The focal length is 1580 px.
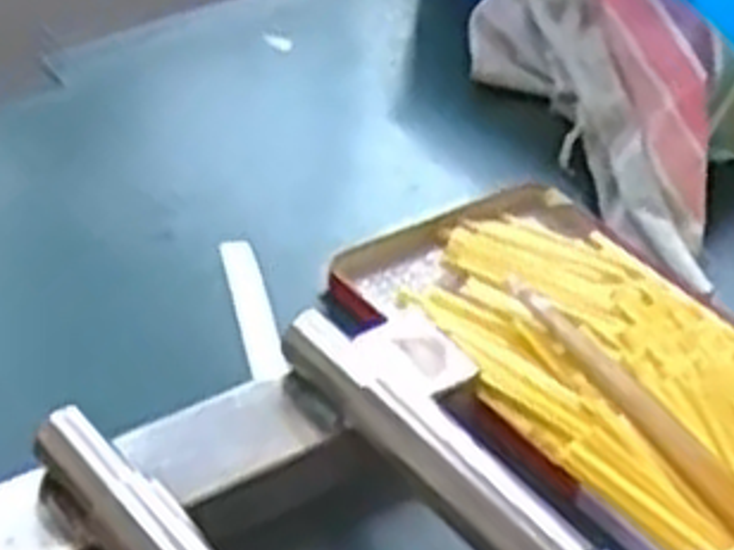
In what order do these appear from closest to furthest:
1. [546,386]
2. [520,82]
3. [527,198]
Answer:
[546,386]
[527,198]
[520,82]

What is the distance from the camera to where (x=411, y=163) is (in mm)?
702

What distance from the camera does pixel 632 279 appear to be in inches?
24.33

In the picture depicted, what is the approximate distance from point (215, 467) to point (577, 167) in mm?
266

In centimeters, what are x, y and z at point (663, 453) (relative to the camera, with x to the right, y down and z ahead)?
(10.1, 6.1, 53.6)

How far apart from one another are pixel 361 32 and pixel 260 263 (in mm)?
199

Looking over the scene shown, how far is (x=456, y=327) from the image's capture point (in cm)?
57.8

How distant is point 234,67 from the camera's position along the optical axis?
73.6cm

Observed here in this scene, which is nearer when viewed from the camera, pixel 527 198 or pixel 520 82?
pixel 527 198

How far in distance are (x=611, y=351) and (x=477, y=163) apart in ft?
0.515

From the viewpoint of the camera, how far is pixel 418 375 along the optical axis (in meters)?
0.541

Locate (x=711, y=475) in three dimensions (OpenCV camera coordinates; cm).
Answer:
(11.6, 6.7, 53.1)

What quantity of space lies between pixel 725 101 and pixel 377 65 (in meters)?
0.170

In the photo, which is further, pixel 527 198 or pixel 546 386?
pixel 527 198

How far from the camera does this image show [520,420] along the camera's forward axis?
53.9 cm

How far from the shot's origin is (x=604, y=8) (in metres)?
0.713

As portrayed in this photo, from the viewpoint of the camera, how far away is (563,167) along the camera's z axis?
2.281 feet

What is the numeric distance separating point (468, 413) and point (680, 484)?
0.075 m

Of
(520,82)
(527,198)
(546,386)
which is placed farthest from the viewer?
(520,82)

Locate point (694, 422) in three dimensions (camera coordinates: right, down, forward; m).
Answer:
(0.114, 0.051, 0.549)

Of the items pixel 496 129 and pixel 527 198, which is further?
pixel 496 129

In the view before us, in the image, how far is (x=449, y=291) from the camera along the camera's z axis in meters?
0.599

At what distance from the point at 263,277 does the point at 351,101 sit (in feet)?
0.477
